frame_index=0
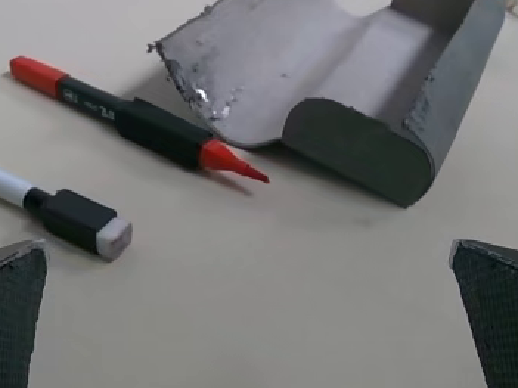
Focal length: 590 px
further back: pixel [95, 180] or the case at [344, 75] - the case at [344, 75]
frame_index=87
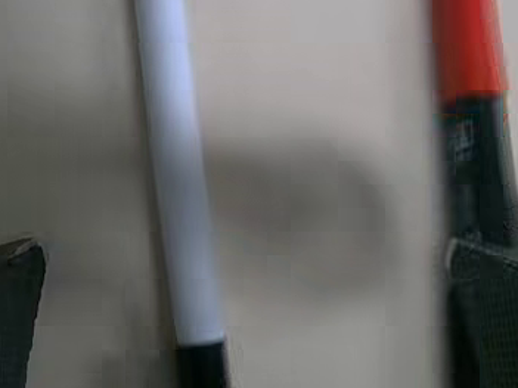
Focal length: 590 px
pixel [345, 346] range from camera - 118 mm
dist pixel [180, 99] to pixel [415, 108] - 54 mm
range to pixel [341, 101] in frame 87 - 128 mm
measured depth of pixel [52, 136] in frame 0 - 230 mm
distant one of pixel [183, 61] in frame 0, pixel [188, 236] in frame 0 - pixel [183, 61] in frame 0
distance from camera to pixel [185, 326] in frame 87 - 105 mm
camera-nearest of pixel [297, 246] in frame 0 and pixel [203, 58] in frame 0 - pixel [297, 246] in frame 0
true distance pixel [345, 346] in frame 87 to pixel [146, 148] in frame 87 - 56 mm
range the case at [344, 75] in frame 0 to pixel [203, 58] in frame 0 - 67 mm
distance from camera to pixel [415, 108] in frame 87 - 134 mm
